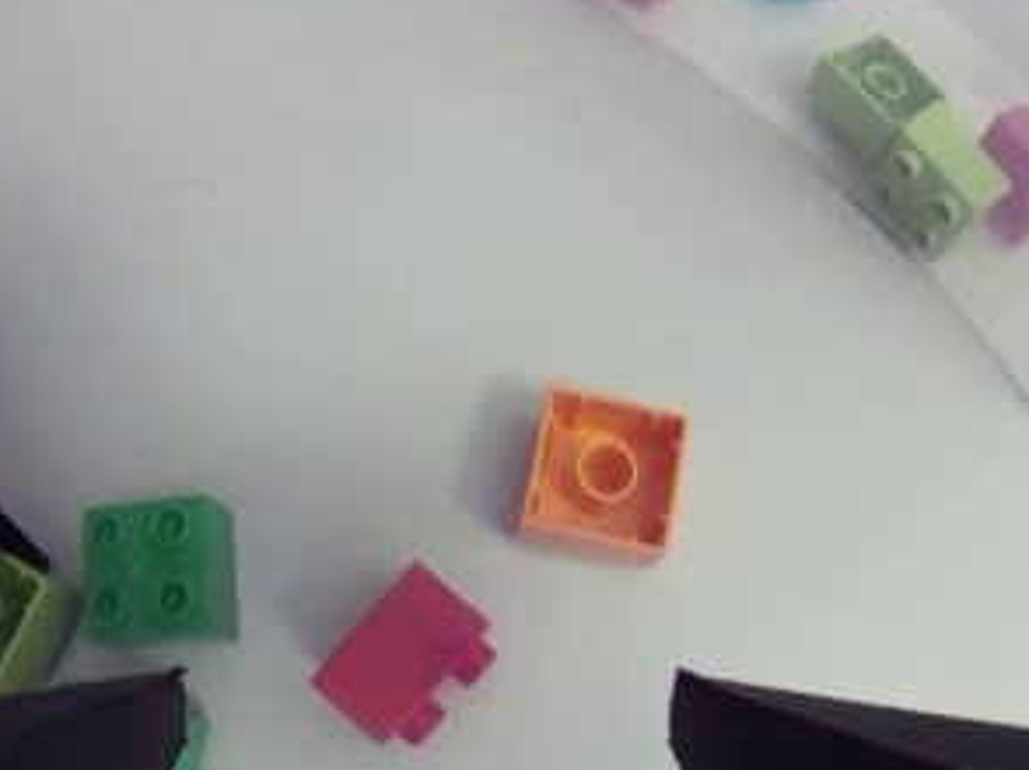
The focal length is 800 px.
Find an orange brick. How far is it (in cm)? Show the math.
Pixel: (614, 442)
Edges: (532, 459), (672, 491)
Size in pixels = √((672 - 532)² + (491 - 459)²) = 144 px
Actual size ≈ 3.1 cm
Distance from the camera = focal length · actual size / size in pixels = 800 · 3.1 / 144 = 17.2 cm
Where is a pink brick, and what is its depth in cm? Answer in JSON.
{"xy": [1023, 148], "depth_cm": 17.0}
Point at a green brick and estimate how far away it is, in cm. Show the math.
Pixel: (162, 544)
Edges: (155, 503), (162, 643)
Size in pixels = √((162 - 155)² + (643 - 503)²) = 140 px
Actual size ≈ 3.1 cm
Distance from the camera = focal length · actual size / size in pixels = 800 · 3.1 / 140 = 17.7 cm
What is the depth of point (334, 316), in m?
0.201
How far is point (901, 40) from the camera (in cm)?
22.1
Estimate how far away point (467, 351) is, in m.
0.197
